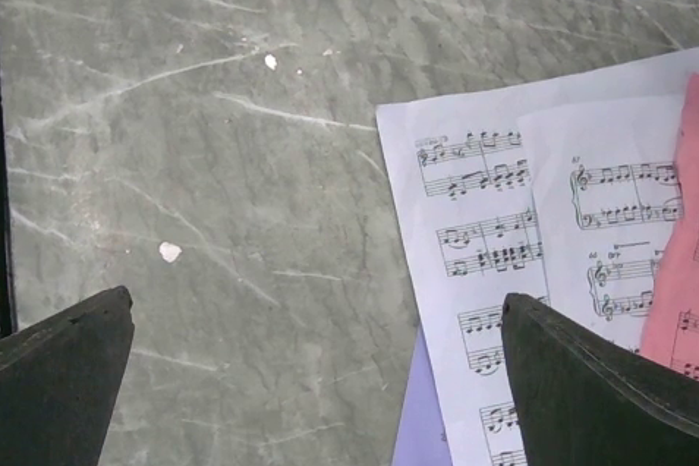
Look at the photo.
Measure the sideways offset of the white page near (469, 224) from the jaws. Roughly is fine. 7 centimetres right
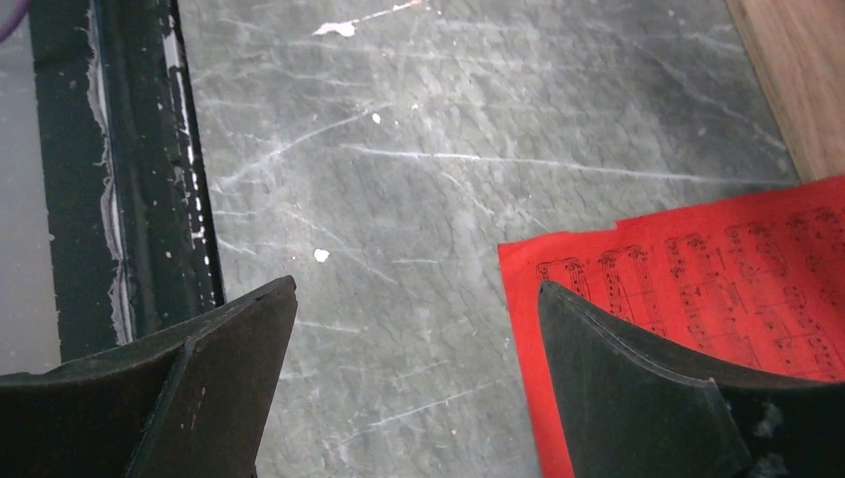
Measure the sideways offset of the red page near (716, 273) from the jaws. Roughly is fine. 18 centimetres right
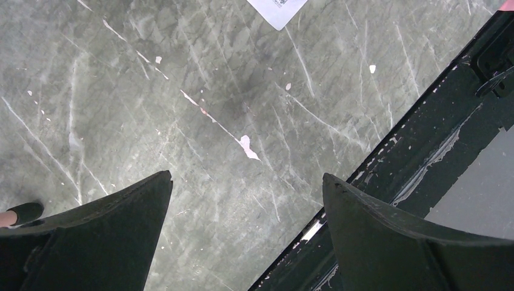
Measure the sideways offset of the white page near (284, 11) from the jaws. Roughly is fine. 3 centimetres right
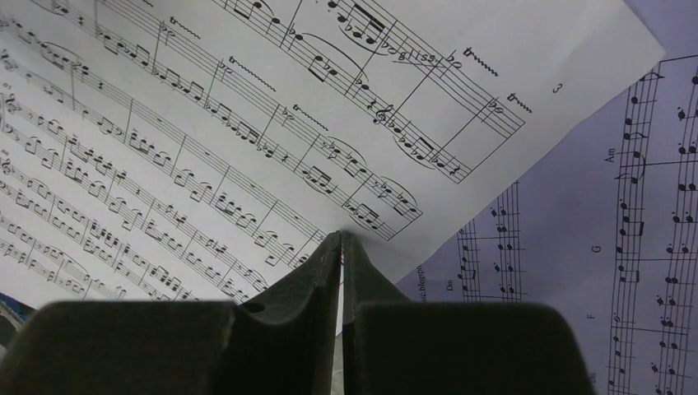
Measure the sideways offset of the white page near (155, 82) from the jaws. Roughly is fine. 8 centimetres left
